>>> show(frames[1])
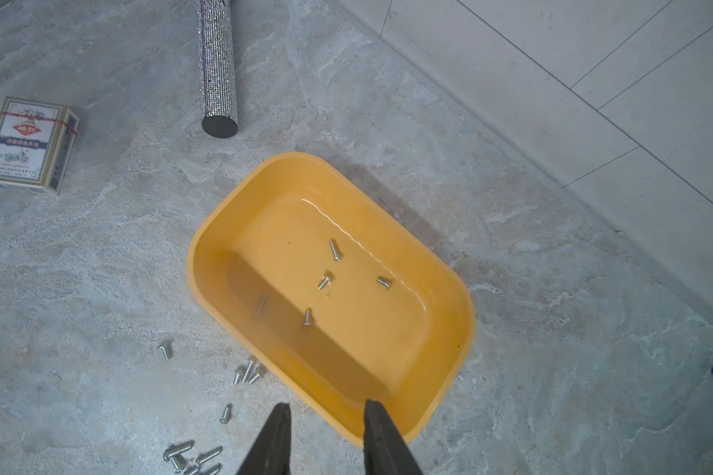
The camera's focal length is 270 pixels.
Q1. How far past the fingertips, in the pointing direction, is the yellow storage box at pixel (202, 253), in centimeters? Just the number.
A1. 16.2

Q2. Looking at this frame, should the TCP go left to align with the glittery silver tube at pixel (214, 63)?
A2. yes

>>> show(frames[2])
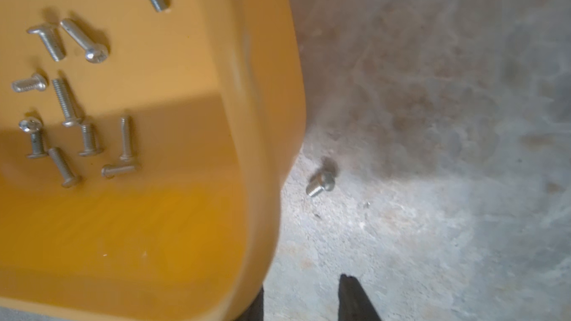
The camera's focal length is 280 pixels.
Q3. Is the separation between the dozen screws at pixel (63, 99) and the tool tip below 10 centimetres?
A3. no

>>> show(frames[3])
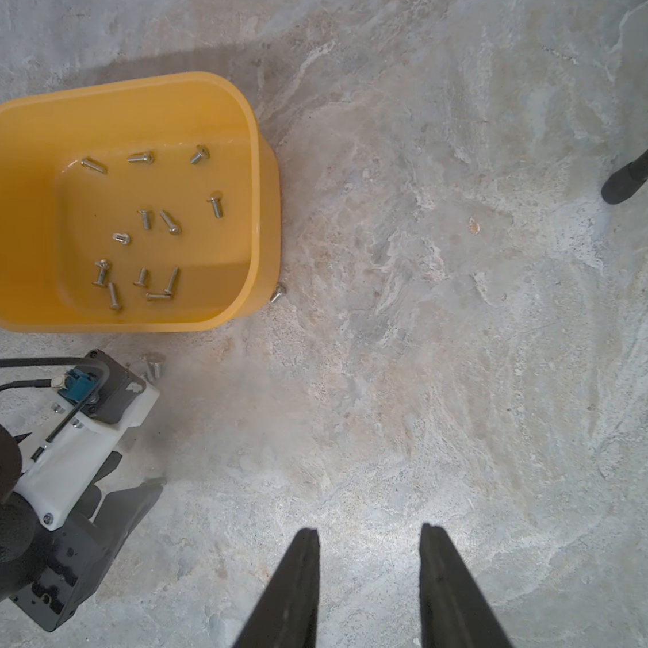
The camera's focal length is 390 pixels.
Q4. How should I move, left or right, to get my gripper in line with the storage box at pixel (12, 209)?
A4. left

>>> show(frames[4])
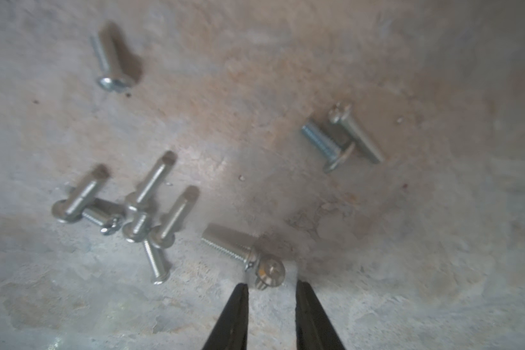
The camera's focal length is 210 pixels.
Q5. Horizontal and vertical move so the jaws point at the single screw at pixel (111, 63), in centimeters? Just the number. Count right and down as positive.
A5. [-4.6, -8.6]

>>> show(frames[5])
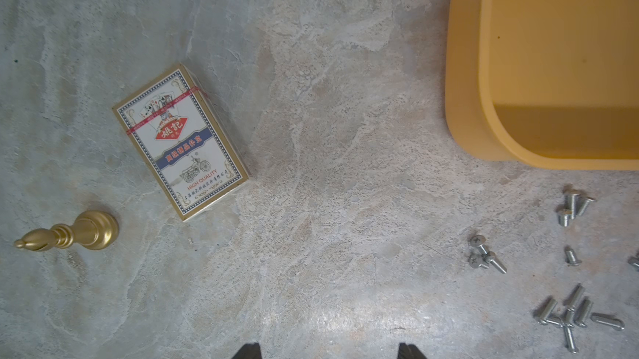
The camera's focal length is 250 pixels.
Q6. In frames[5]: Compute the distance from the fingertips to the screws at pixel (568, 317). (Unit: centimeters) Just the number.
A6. 23.7

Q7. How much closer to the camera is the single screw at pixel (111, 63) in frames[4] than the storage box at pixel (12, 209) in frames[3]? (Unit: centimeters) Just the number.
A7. 27.1

